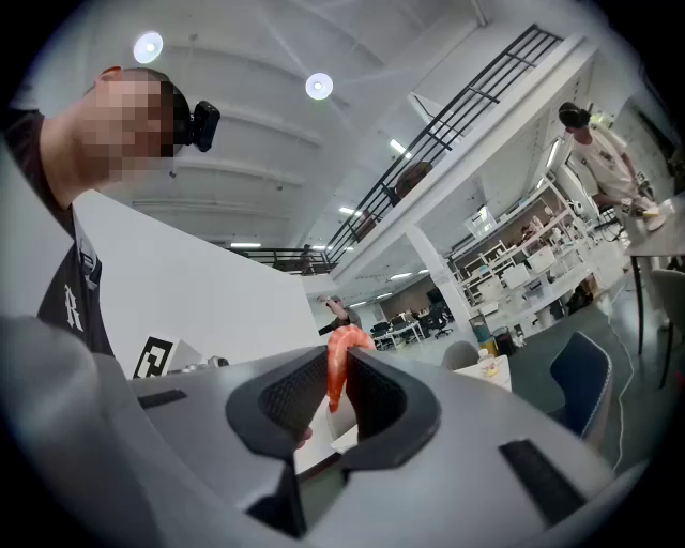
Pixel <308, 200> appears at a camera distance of 545.0 cm.
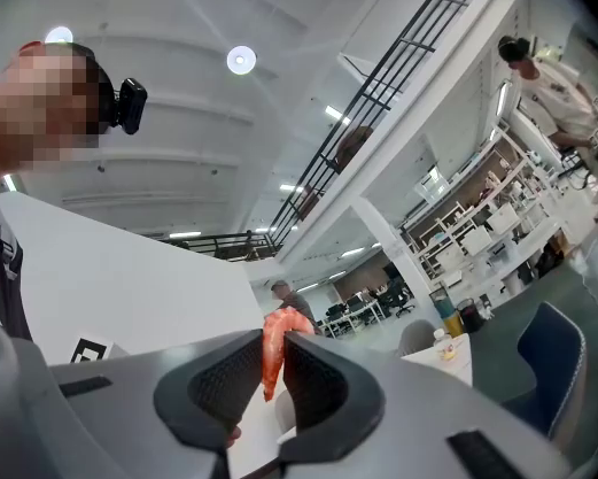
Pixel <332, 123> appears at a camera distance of 524.5 cm.
